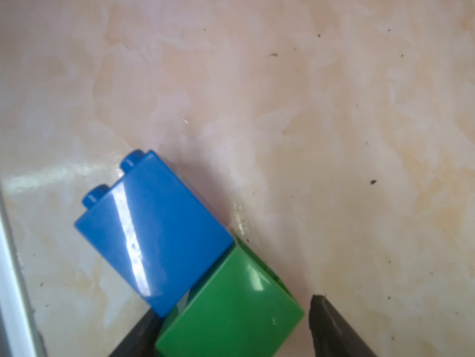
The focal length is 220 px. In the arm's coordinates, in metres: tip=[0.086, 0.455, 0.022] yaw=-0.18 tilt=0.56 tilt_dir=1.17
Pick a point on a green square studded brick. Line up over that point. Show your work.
Green square studded brick: at (221, 340)
Spot straight below the gripper: (240, 310)
Error right in the picture ≈ -0.010 m
Error up in the picture ≈ 0.002 m
Picture right, in the arm's axes = (cos(yaw), sin(yaw)) = (cos(-0.18), sin(-0.18)) = (0.984, -0.179)
Picture up, in the arm's axes = (-sin(yaw), cos(yaw)) = (0.179, 0.984)
Move = error right × picture right + error up × picture up = -0.010 × (0.984, -0.179) + 0.002 × (0.179, 0.984) = (-0.009, 0.004) m
Target = tip + move = (0.086, 0.455) + (-0.009, 0.004) = (0.077, 0.459) m
Distance to move = √((-0.009)² + 0.004²) = 0.010 m
Lined up before the move (within 0.02 m)? 0.010 < 0.02, so yes
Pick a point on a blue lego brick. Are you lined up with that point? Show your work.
Blue lego brick: at (150, 227)
Spot straight below the gripper: (240, 310)
Error right in the picture ≈ -0.032 m
Error up in the picture ≈ 0.035 m
Picture right, in the arm's axes = (cos(yaw), sin(yaw)) = (cos(-0.18), sin(-0.18)) = (0.984, -0.179)
Picture up, in the arm's axes = (-sin(yaw), cos(yaw)) = (0.179, 0.984)
Move = error right × picture right + error up × picture up = -0.032 × (0.984, -0.179) + 0.035 × (0.179, 0.984) = (-0.025, 0.040) m
Target = tip + move = (0.086, 0.455) + (-0.025, 0.040) = (0.061, 0.495) m
Distance to move = √((-0.025)² + 0.040²) = 0.047 m
Lined up (within 0.02 m)? 0.047 ≥ 0.02, so no
